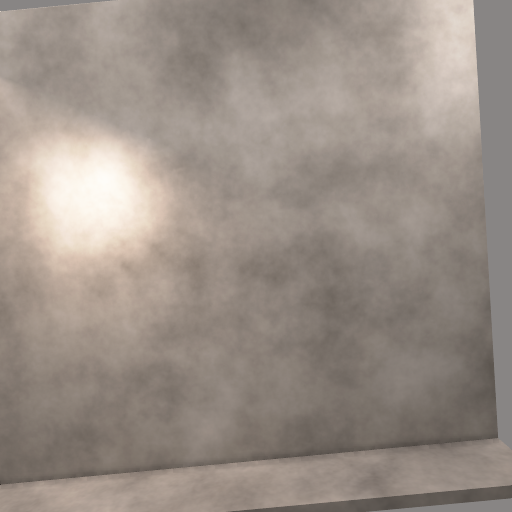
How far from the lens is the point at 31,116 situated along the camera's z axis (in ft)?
5.796

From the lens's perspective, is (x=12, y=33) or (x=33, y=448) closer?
(x=12, y=33)

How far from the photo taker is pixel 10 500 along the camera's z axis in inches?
68.93

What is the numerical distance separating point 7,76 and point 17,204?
52.6cm

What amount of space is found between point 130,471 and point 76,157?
1.381 metres

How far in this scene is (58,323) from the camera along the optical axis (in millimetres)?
1827

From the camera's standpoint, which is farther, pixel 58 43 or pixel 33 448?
pixel 33 448

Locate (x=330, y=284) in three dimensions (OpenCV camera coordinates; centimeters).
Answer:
(31.9, 12.2, 182.0)

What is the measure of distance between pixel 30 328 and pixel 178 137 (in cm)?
103.6

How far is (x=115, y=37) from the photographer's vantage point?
1746 mm

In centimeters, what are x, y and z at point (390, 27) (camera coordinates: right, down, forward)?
(55.4, -94.1, 174.8)

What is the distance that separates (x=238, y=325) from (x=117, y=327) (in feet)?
1.710

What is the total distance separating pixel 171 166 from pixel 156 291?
1.752ft

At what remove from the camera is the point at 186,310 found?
5.988ft

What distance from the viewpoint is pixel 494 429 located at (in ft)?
6.125

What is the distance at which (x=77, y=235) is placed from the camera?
180.1cm

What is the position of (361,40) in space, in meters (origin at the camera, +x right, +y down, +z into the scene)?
(0.435, -0.889, 1.751)

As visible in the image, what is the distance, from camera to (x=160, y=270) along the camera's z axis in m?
1.813

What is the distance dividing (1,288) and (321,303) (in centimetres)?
137.2

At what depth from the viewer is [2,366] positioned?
1.839 metres
